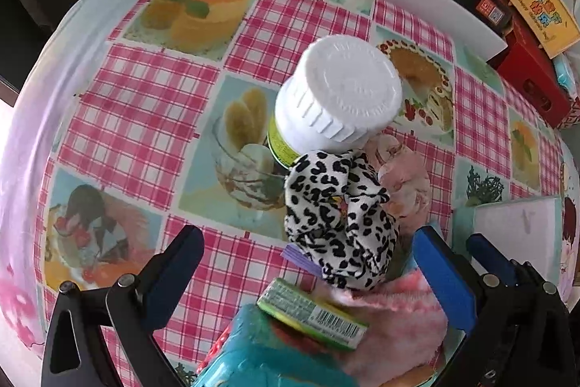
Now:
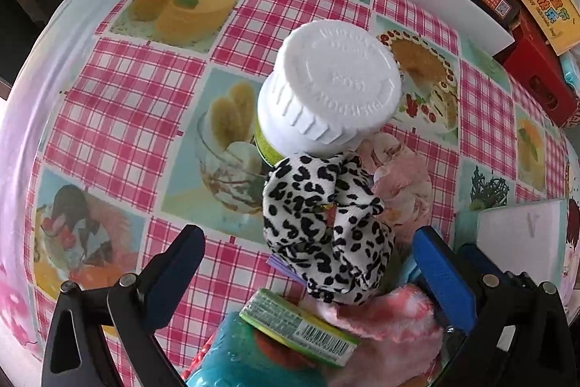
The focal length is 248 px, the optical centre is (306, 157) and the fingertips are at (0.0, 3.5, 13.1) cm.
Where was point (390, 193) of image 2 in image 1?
[394, 188]
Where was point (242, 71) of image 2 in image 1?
[253, 79]
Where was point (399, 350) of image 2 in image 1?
[408, 334]
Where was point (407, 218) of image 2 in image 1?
[409, 211]
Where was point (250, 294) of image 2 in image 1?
[264, 286]
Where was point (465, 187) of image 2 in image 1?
[461, 186]
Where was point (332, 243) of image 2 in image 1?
[346, 229]
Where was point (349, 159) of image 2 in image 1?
[357, 156]
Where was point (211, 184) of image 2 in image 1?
[226, 183]
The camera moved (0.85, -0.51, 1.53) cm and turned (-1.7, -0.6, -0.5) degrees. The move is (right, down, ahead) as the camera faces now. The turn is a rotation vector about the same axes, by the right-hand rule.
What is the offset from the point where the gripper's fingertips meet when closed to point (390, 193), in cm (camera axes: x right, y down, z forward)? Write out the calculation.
Match in image 1: (394, 188)
Lens distortion: small
Corrected for the turn = (394, 188) rotated by (1.7, 0.6, 0.5) degrees = (396, 181)
Shift in y = 181 - 193 = -12 px
Pixels from centre = 181 - 157 = 24 px
Depth = (focal length · move down - pixels from centre · move ahead) / shift = (248 · (-0.51) - 24 · 1.53) / (-12) = (-126.48 - 36.72) / (-12) = -163.2 / (-12) = 13.6 cm
Right of the camera ≈ 4.8 cm
Down from the camera ≈ 2.1 cm
From the fingertips = (right, down, depth) - fingertips = (4.8, 2.1, 13.6) - (0.0, 3.5, 13.1) = (4.8, -1.4, 0.5) cm
If I closed now, would that point be between the fingertips? maybe
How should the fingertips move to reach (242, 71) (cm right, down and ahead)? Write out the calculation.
Match in image 1: (253, 79)
Lens distortion: too large to triangulate
Depth by eye ≈ 18.1 cm
Right of the camera ≈ -5.1 cm
Down from the camera ≈ -6.7 cm
From the fingertips = (right, down, depth) - fingertips = (-5.1, -6.7, 18.1) - (0.0, 3.5, 13.1) = (-5.1, -10.2, 5.0) cm
If I closed now, would that point be between the fingertips? no
